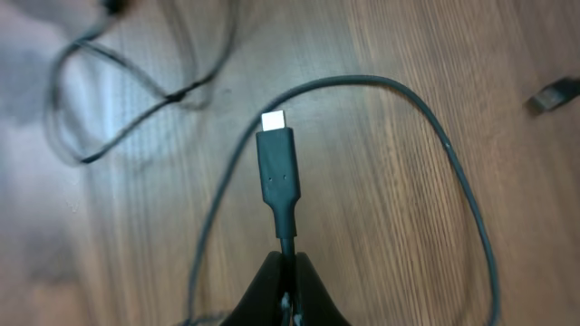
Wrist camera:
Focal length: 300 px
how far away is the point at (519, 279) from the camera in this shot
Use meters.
About 0.197 m.
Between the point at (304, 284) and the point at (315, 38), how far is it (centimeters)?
About 18.5 cm.
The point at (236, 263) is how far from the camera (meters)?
About 0.208 m.
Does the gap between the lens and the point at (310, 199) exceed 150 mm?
Yes.
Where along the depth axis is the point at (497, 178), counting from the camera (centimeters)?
About 20.0 cm.
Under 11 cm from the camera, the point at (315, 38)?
No.
